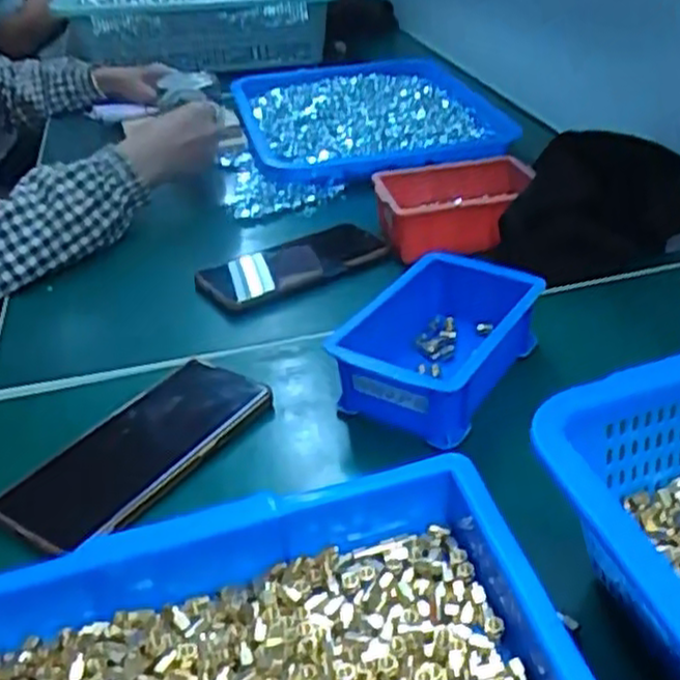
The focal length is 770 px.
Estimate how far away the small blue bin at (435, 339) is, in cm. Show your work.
Endpoints: (339, 412), (543, 280)
Actual size ≈ 16.8 cm
Size in pixels = √((543 − 339)² + (412 − 280)²) = 243 px
Distance from the camera = focal length × actual size ÷ size in pixels = 770 × 16.8 ÷ 243 = 53.2 cm
